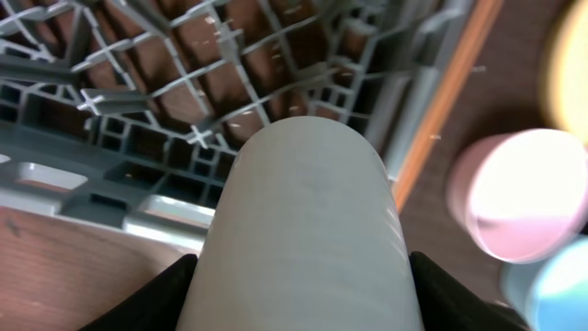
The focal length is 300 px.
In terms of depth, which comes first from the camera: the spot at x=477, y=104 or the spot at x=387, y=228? the spot at x=387, y=228
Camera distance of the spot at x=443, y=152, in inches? around 11.1 inches
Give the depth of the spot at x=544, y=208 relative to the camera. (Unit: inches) around 11.4 inches
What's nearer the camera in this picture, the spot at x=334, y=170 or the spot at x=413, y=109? the spot at x=334, y=170
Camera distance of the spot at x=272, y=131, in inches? around 4.4 inches
